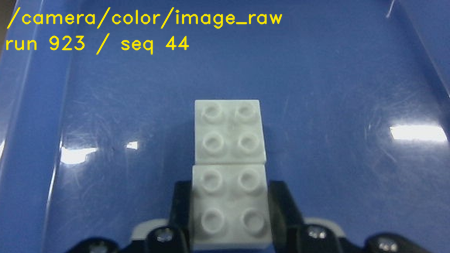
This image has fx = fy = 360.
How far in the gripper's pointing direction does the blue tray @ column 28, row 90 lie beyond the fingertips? approximately 1.4 centimeters
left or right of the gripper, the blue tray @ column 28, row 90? left
